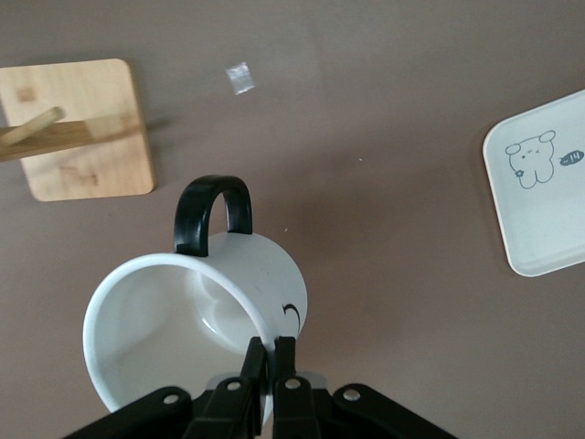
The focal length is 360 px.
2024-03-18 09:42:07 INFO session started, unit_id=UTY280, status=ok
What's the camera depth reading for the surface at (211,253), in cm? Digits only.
15.4
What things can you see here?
There is a white mug with a black handle, a wooden stand with a peg, a white tray with a cartoon animal on it, a small shiny scrap and a black gripper.
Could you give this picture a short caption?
A black gripper reaches for a white mug on a brownish-grey surface.
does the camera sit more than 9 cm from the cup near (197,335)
Yes.
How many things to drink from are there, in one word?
One
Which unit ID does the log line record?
The log line records the unit ID UTY280.
